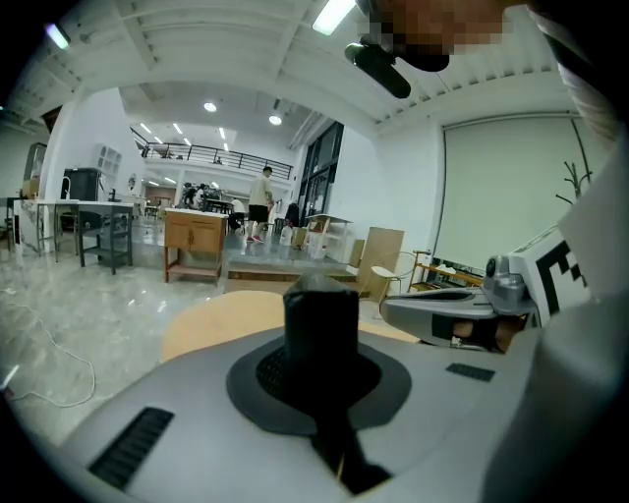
point (435, 189) depth	139 cm.
point (439, 181) range from camera	139 cm.
point (392, 291) depth value	183 cm.
closest between point (418, 156) and point (285, 250)	Point (418, 156).
point (400, 152) camera range	180 cm.
measured depth of point (222, 281)	154 cm.
